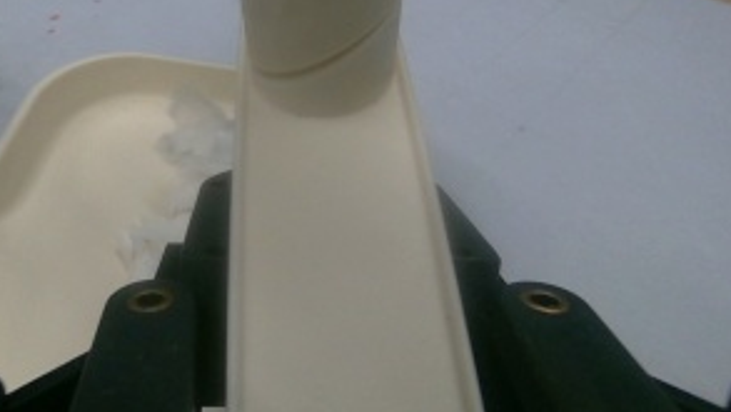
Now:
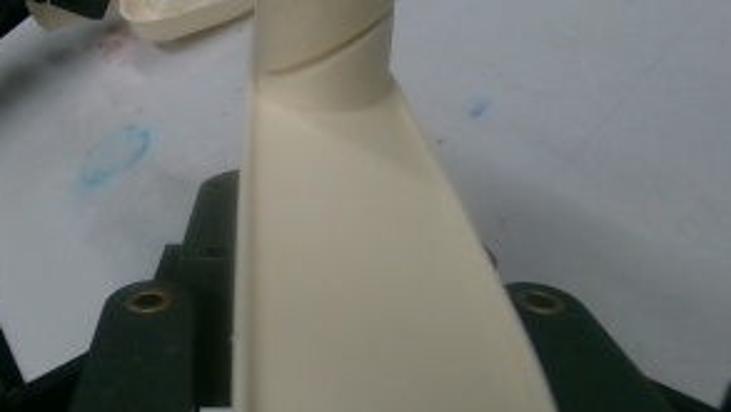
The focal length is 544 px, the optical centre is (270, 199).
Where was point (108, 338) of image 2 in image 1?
on the gripper
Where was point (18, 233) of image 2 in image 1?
out of view
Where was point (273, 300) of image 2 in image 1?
moved
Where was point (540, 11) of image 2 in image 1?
[638, 316]
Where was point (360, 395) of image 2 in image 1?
moved
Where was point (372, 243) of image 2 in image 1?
moved
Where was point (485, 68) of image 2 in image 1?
out of view
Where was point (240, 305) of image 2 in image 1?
moved
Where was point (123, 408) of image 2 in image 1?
on the gripper
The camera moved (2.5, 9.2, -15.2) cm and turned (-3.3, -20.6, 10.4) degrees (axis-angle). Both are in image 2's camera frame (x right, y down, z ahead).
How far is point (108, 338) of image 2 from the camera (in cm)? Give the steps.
Match in image 1: it moves with the camera, so can't triangulate
Depth by eye ≈ 6.6 cm
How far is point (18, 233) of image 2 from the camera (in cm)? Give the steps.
Match in image 1: out of view, so can't triangulate
Depth by eye ≈ 32.4 cm
